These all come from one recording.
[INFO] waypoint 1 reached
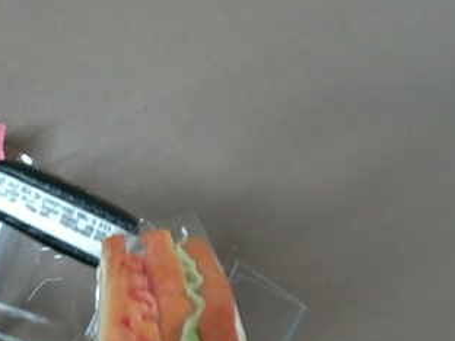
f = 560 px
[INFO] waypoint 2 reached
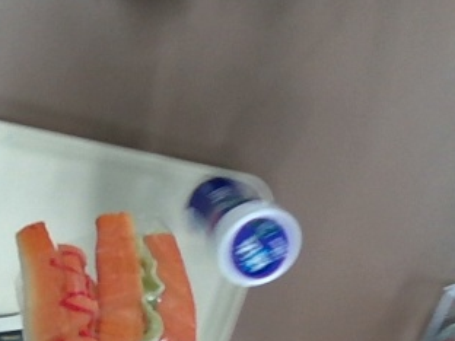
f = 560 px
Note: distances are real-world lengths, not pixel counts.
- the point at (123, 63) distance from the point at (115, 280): 25.4 cm.
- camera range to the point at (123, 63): 38.5 cm.
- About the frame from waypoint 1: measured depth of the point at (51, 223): 24.7 cm.
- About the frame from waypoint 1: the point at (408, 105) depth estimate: 42.9 cm.
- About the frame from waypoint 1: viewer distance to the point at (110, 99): 39.5 cm.
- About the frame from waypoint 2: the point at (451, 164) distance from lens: 51.4 cm.
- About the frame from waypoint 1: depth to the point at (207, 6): 40.9 cm.
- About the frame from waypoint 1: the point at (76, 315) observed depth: 38.3 cm.
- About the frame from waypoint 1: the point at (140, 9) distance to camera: 40.2 cm.
